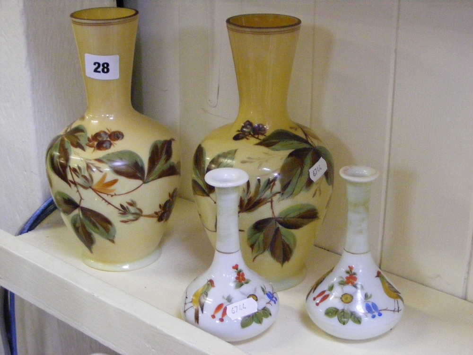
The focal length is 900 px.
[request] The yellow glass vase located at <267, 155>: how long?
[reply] close to 25.9 cm
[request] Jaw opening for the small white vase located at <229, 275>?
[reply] Just about 7.0 cm.
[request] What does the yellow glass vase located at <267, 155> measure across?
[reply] Something like 12.6 cm.
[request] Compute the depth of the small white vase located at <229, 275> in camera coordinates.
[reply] Around 80.0 cm.
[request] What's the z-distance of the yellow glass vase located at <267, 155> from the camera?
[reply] Somewhere near 82.5 cm.
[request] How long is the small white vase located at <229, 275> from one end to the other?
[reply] About 15.3 cm.
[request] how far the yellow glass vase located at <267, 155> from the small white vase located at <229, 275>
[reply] About 11.6 cm apart.
